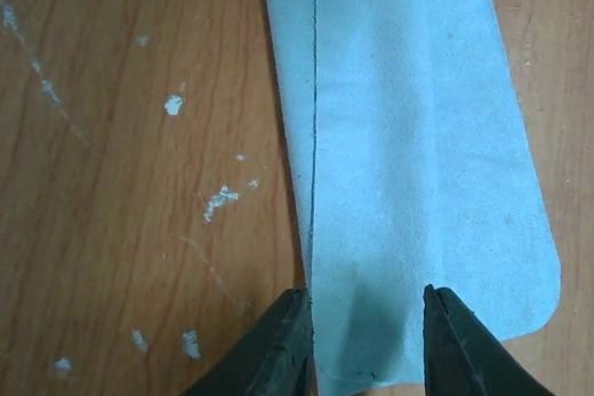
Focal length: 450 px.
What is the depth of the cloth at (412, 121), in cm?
12.6
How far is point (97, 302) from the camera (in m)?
0.100
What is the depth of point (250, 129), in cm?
11.2
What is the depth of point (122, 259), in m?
0.103
